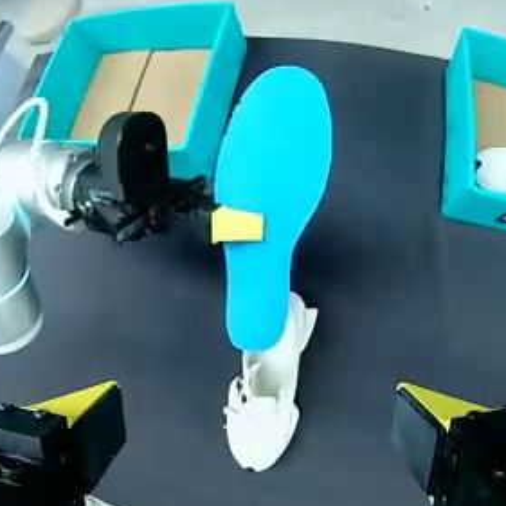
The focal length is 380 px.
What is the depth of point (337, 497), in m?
0.530
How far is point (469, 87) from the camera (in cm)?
46.1
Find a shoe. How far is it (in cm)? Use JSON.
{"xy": [262, 413], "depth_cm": 47.9}
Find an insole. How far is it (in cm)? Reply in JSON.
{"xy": [274, 159], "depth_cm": 27.2}
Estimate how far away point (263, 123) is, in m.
0.261
